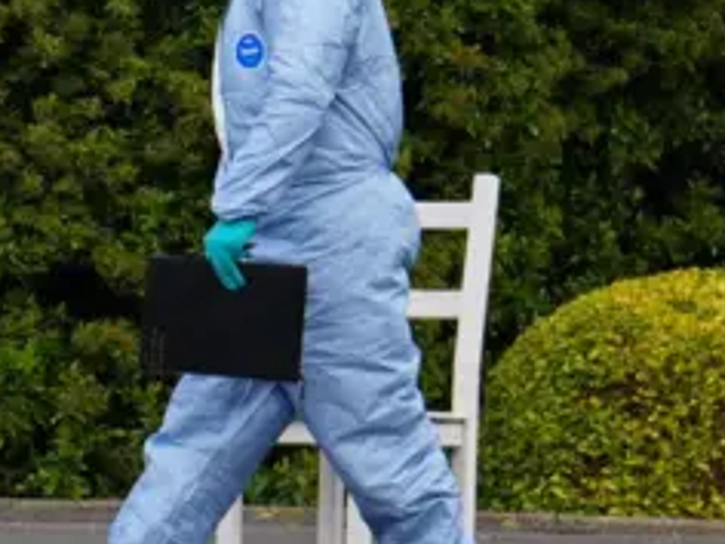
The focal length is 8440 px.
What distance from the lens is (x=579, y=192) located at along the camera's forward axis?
89.4 ft

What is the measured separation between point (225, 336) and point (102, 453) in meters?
9.07

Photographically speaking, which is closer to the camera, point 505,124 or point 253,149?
point 253,149

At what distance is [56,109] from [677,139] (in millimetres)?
2584

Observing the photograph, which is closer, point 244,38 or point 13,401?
point 244,38

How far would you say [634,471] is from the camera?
82.2 ft

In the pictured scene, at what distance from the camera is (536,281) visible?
87.7 ft

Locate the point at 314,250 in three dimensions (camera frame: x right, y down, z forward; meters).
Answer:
(-0.10, -0.04, 17.16)

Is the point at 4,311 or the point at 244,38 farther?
the point at 4,311

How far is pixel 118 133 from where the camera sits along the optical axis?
1015 inches

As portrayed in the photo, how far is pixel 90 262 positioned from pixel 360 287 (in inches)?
345

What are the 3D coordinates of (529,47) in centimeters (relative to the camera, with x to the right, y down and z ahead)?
(53, -70, 2648)

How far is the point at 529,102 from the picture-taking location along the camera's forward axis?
85.8 ft

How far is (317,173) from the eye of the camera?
17132 mm

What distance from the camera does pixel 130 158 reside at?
25822 millimetres

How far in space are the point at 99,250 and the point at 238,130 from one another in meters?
8.54

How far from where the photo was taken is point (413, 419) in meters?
17.4

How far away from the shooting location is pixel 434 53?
2580cm

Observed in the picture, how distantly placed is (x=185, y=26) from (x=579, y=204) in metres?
1.91

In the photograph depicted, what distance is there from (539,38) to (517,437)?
1.52 metres

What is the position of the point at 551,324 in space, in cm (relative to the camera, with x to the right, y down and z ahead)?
(57, 16, 2564)
